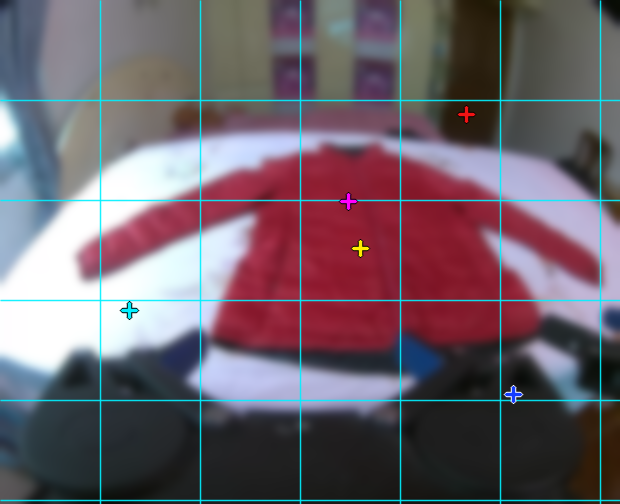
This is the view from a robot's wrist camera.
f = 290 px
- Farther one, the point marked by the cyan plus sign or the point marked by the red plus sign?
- The point marked by the red plus sign.
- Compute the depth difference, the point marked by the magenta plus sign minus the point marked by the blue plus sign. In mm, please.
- 451 mm.
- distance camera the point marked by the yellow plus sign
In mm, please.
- 401 mm.
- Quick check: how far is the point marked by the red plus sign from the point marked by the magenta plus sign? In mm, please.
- 3139 mm.
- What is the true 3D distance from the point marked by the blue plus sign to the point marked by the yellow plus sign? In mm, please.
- 349 mm.
